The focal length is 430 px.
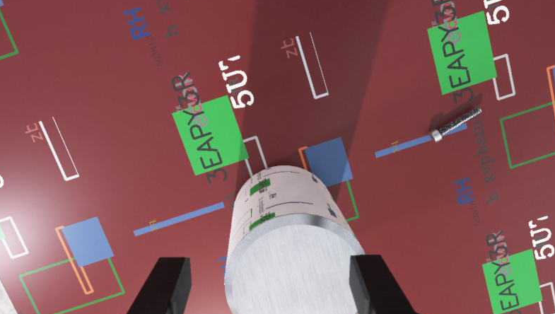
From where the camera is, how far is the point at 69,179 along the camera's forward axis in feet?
1.011

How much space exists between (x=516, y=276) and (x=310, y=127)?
8.10 inches

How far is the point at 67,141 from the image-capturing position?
0.302 m

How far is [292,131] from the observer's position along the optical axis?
0.310 meters

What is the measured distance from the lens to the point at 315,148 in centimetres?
31.4

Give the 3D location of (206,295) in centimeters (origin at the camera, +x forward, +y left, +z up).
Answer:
(33.3, 5.5, -10.6)

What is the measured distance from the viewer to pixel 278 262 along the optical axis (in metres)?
0.212

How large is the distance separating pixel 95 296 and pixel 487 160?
0.313 meters

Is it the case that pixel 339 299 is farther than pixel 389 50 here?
No

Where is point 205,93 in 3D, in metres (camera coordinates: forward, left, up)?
(0.301, 0.050, 0.044)

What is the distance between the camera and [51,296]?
0.326 m

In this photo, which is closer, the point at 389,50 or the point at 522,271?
the point at 389,50

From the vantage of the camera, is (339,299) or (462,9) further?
(462,9)

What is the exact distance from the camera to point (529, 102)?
1.035ft

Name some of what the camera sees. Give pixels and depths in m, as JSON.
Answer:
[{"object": "bolt", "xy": [452, 125], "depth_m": 0.309}, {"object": "can", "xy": [289, 252], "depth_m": 0.211}]

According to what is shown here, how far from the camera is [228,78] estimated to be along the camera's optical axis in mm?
299

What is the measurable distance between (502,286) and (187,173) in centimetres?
26.3

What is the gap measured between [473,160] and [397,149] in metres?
0.058
